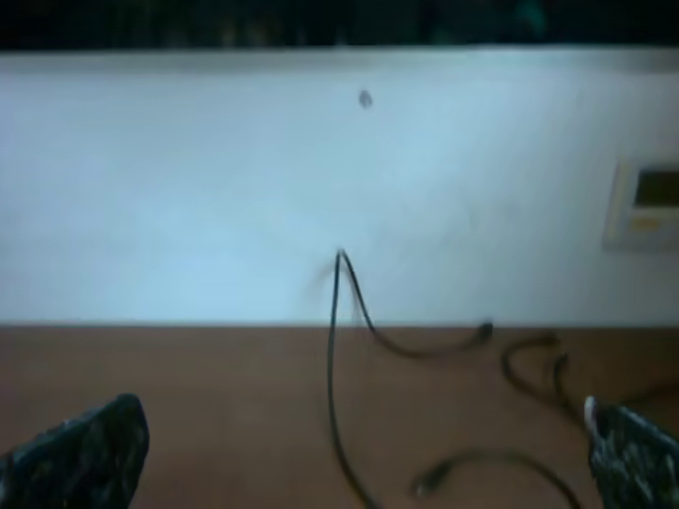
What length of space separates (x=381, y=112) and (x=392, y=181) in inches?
3.70

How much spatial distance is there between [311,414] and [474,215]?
34.6 centimetres

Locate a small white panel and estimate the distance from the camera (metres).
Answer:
(659, 198), 0.595 metres

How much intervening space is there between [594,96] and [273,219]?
46.3cm

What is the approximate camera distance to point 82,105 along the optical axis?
0.63 m

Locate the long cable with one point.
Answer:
(331, 382)

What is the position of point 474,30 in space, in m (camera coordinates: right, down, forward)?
(0.170, -0.282, 0.563)

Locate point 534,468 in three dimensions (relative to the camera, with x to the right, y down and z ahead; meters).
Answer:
(0.195, 0.215, 0.445)

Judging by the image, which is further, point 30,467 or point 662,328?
point 662,328

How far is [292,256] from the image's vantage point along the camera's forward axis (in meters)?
0.69

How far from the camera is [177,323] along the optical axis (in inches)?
29.22

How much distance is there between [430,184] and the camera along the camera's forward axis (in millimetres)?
631

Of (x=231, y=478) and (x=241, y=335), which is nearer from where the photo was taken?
(x=231, y=478)

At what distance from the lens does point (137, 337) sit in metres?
0.71

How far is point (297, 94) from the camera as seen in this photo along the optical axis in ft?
1.98

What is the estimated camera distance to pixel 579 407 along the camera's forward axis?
1.710ft

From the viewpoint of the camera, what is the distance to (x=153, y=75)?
0.61m

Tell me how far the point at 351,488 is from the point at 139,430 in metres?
0.39

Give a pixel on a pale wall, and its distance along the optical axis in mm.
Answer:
(207, 198), 666 mm

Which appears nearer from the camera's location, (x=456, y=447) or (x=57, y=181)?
(x=456, y=447)
